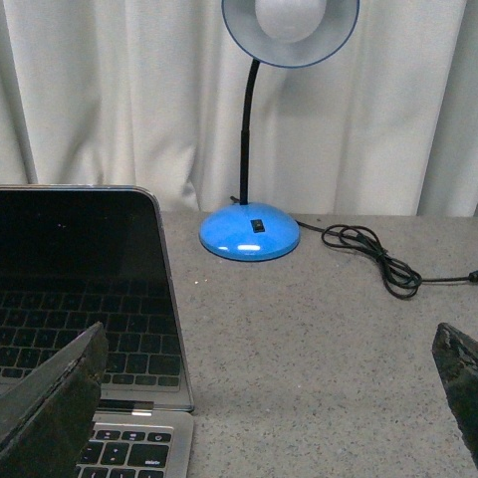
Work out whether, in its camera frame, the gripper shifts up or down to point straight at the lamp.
Up.
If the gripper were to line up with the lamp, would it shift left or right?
Right.
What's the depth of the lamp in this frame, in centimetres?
34.9 cm.
